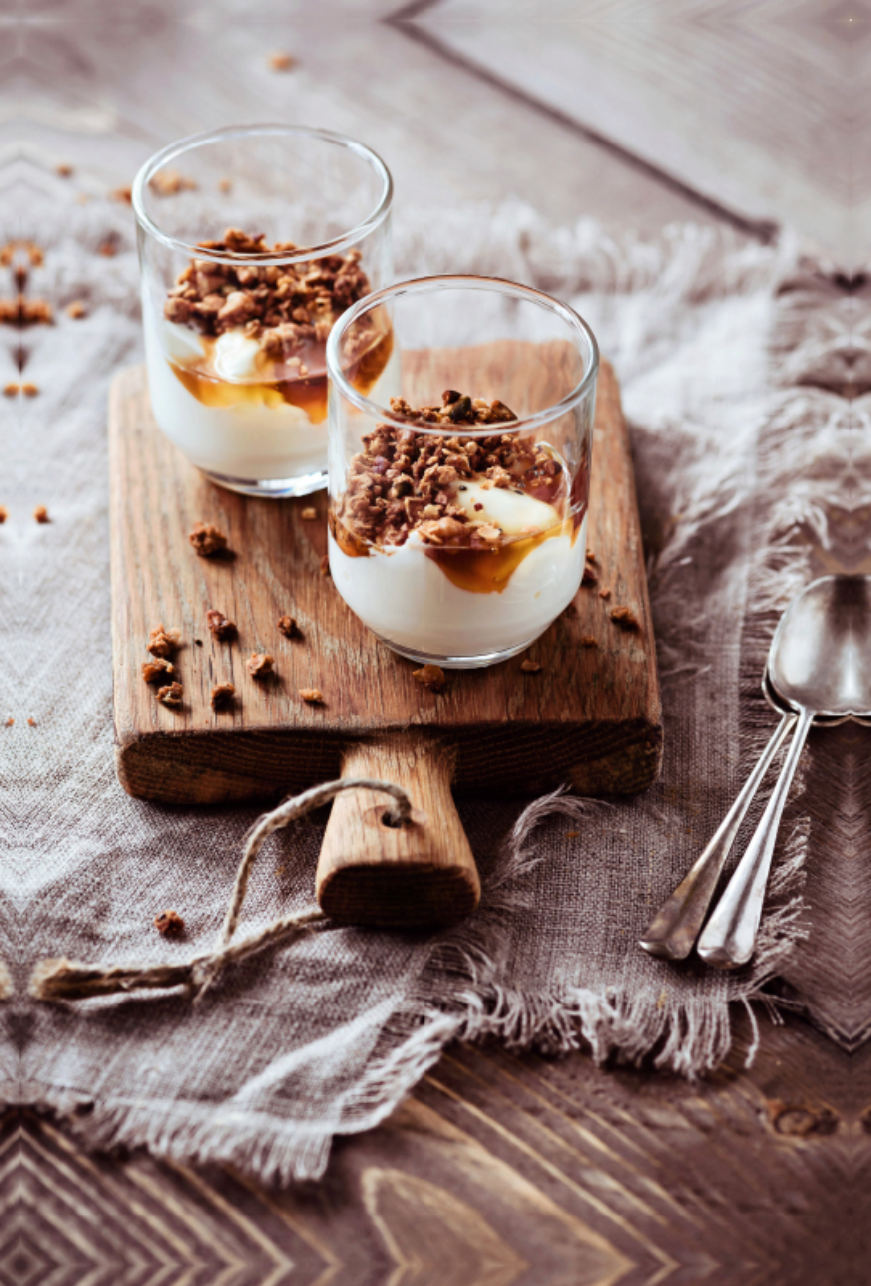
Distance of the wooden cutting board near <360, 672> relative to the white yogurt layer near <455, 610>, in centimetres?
4.2 centimeters
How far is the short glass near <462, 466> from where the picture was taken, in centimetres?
54.6 centimeters
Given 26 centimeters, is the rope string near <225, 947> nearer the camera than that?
no
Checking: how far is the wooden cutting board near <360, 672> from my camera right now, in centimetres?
57.0 centimeters
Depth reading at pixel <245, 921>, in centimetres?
53.5 centimeters
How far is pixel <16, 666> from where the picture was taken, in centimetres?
60.4 centimeters
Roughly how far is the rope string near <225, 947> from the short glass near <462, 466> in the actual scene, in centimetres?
14.6 centimeters
